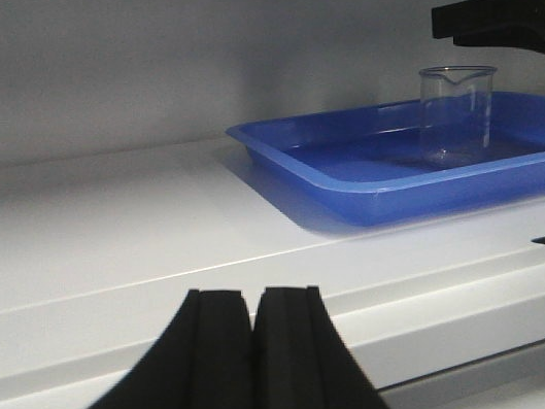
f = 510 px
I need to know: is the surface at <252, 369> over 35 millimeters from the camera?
yep
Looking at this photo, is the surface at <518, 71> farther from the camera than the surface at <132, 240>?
yep
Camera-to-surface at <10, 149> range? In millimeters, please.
555 millimeters, roughly.
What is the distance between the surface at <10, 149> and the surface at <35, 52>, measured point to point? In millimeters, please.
It's about 111 millimeters.
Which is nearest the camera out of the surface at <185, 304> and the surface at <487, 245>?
The surface at <185, 304> is nearer.
